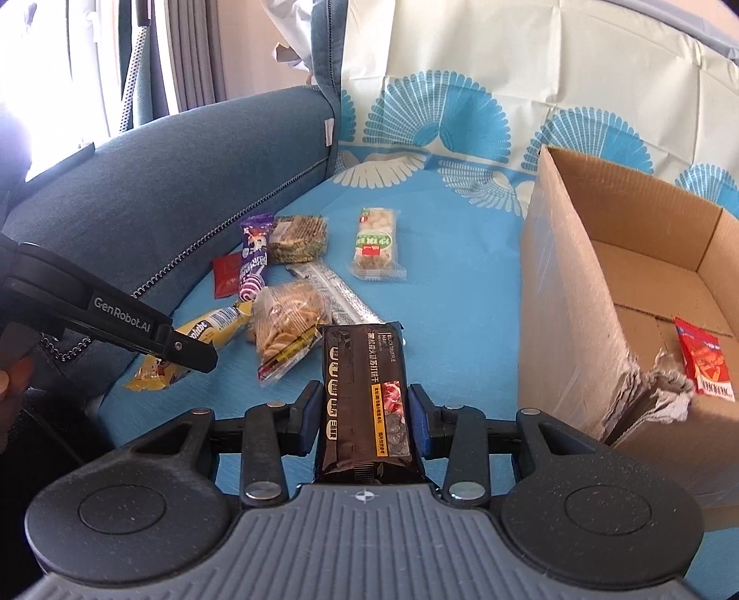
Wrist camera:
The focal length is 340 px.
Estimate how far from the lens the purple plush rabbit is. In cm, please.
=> not in view
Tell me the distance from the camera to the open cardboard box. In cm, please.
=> 14.8 centimeters
